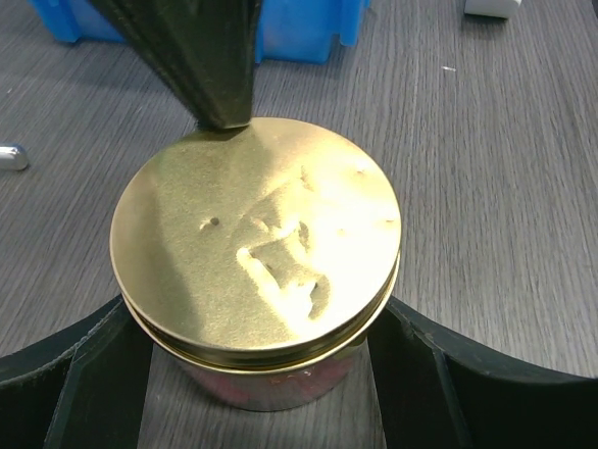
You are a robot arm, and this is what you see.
For alignment with the blue bin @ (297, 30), the direction of travel is right.
Along where the gripper points, the separation between its tips and the blue bin is 0.17 meters.
The gold lid sits 0.05 meters from the gripper's fingertips.
